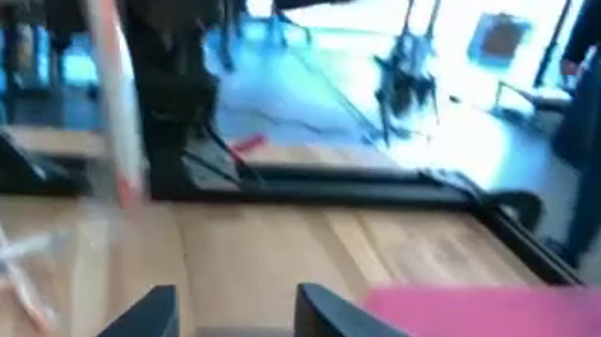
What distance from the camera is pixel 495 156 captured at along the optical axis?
3.549 m

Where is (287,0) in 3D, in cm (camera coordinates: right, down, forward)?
(-0.7, -7.0, 26.4)

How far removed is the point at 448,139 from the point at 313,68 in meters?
1.213

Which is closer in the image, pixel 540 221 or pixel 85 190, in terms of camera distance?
pixel 85 190

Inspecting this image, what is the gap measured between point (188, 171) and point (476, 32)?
3.939m

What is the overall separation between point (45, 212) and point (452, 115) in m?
3.662

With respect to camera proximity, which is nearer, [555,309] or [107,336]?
[107,336]

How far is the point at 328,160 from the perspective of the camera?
2.695 ft

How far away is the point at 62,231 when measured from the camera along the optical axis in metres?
0.540

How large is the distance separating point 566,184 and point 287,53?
225.0 centimetres

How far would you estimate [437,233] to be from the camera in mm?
688

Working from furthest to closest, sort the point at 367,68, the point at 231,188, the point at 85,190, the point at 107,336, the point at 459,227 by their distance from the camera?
the point at 367,68
the point at 459,227
the point at 231,188
the point at 85,190
the point at 107,336

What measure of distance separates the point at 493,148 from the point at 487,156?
0.128 m

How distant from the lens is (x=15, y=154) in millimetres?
579

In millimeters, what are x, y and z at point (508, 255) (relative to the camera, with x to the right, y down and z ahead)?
(210, 91, 668)

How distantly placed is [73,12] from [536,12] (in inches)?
171.01

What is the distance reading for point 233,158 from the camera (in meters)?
0.686

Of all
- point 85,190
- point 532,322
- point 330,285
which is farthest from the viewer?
point 85,190

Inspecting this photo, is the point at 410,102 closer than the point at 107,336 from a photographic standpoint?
No

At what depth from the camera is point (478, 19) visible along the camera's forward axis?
167.76 inches

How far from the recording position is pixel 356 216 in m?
0.686

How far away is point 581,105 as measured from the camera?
3489 mm

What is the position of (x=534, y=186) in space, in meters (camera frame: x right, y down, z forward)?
(1.131, 0.097, 3.244)
